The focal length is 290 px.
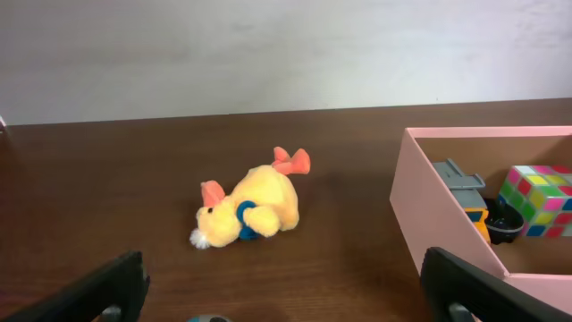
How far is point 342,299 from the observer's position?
0.859 feet

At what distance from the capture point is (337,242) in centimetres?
31.6

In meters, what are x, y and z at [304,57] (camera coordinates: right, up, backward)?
(0.032, 0.203, -0.565)

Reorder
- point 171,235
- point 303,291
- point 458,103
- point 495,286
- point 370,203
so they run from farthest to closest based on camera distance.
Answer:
point 458,103 > point 370,203 > point 171,235 > point 303,291 > point 495,286

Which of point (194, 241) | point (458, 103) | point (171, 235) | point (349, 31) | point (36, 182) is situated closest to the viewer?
point (194, 241)

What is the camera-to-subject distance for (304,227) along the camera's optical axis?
33.7 centimetres

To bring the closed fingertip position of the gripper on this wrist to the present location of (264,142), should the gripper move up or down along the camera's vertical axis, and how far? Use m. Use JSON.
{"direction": "up", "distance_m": 0.067}

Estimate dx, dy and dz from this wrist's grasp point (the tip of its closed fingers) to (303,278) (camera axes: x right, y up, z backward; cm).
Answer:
(1.6, -8.0, -18.7)

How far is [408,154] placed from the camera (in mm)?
307

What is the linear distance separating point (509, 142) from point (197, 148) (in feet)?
1.444

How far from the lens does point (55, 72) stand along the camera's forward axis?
55.6 centimetres

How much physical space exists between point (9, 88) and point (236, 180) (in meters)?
0.527

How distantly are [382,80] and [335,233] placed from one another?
1.283 ft

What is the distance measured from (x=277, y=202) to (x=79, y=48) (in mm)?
510

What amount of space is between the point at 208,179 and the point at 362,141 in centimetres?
26.2

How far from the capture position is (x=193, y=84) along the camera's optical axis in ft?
1.907

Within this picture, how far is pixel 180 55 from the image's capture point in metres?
0.552

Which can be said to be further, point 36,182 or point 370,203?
point 36,182

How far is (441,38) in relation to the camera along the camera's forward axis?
1.833ft

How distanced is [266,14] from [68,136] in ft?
1.466

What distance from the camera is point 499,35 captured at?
22.04 inches

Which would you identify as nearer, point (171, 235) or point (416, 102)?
point (171, 235)

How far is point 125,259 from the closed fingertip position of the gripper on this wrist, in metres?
0.048

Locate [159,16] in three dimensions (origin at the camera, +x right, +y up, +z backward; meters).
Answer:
(-0.230, 0.261, -0.517)

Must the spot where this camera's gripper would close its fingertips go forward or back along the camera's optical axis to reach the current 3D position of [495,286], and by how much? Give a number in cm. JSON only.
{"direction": "back", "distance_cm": 2.9}

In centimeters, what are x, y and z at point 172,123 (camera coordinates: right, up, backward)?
(-23.5, 7.7, -58.8)
